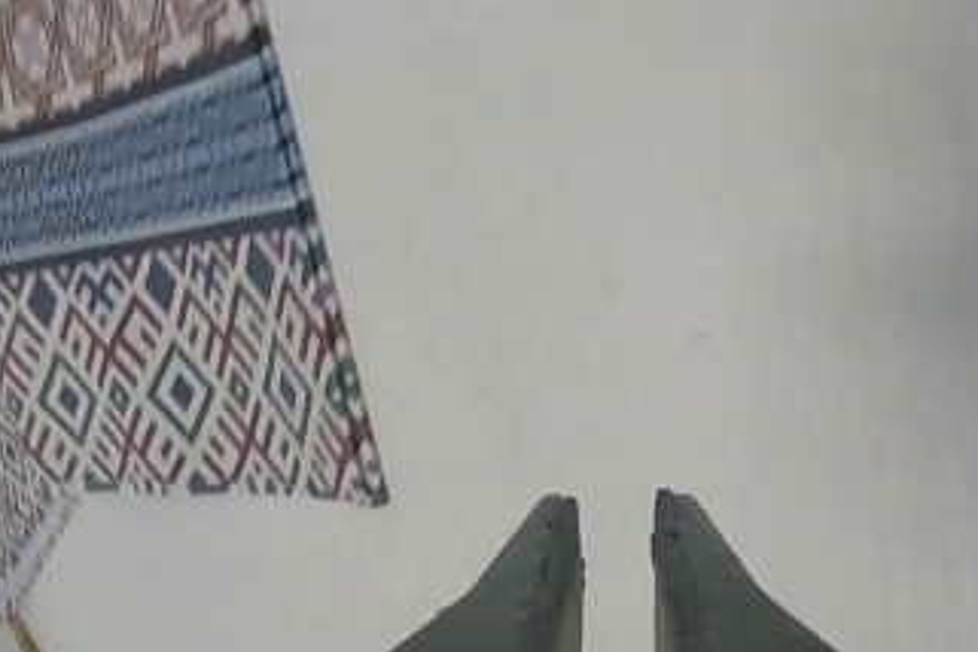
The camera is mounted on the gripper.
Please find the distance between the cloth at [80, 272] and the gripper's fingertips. 0.33 m
